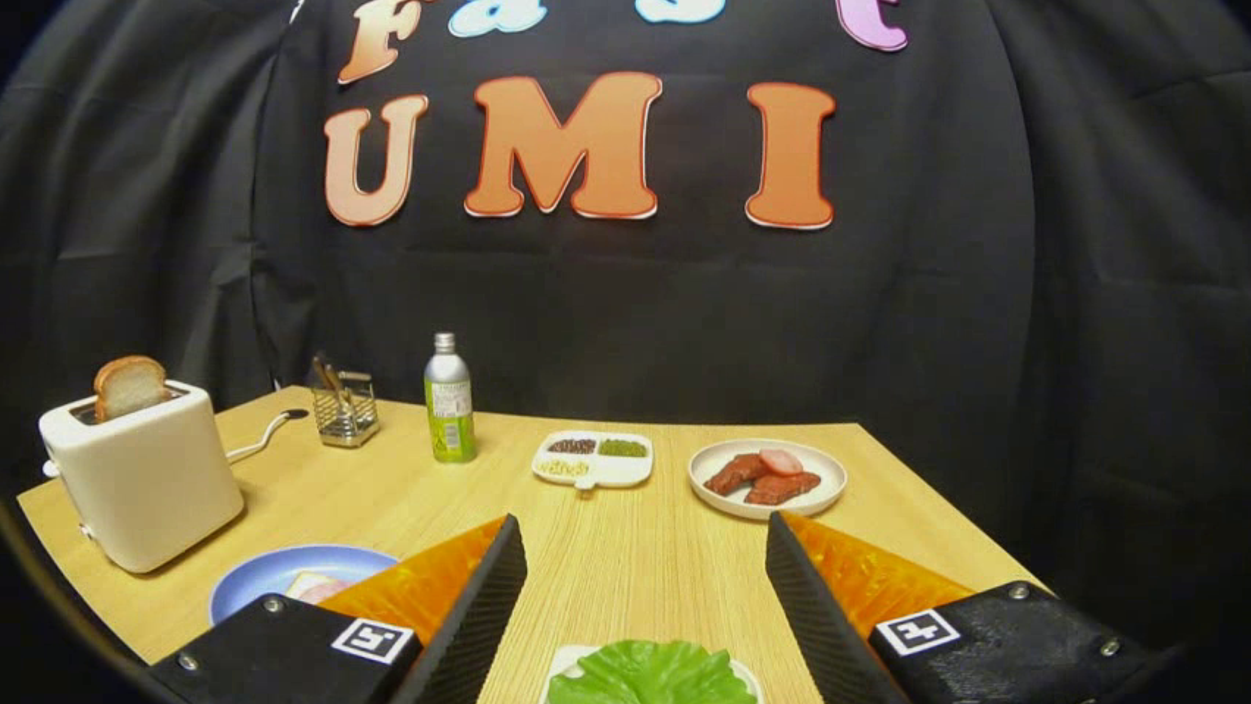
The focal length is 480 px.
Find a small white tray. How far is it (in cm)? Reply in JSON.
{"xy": [576, 469], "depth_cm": 60.4}
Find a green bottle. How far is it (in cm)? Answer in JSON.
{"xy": [445, 376], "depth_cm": 59.6}
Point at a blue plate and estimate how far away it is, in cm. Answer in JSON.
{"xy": [354, 565], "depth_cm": 32.7}
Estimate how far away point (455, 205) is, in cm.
87.1
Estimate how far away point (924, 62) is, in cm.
70.4
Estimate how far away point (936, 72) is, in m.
0.703
